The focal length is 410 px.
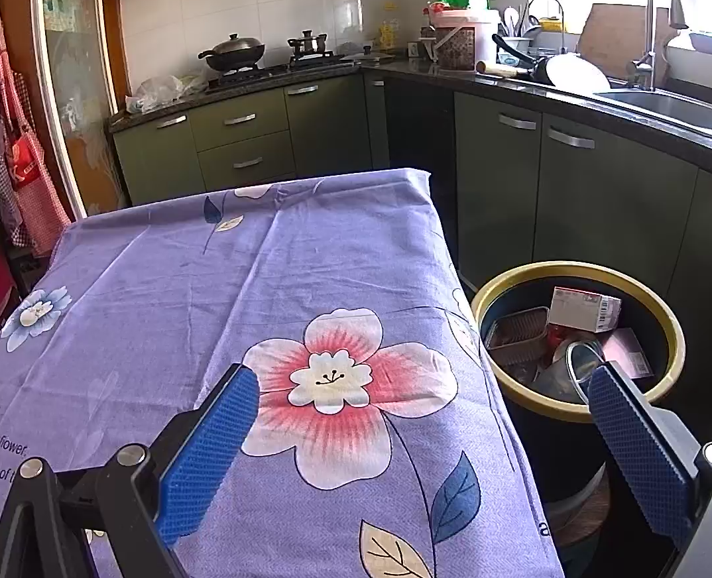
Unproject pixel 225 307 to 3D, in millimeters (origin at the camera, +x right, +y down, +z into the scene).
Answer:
(-133, 20, 400)

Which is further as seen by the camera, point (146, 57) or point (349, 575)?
point (146, 57)

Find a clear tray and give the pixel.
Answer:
(515,335)

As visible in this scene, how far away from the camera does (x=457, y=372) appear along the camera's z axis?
0.976 ft

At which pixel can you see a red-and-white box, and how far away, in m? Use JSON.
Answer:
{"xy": [585, 309], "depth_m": 0.350}

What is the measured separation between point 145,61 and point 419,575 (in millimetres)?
2569

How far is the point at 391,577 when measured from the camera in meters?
0.178

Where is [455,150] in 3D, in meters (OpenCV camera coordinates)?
(0.309, -0.442, 1.219)

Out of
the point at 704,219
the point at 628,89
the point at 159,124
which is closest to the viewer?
the point at 704,219

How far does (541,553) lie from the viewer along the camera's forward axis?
7.33 inches

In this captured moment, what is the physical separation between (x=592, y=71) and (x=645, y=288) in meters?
0.857

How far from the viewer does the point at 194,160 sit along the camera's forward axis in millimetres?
1813

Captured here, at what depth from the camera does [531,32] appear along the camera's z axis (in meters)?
1.281

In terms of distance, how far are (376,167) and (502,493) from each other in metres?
1.972

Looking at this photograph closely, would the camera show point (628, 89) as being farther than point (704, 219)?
Yes

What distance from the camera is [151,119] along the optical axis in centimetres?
164.7

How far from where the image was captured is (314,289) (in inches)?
15.98

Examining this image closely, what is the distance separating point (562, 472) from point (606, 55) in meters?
1.258

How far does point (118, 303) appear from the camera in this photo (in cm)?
43.8
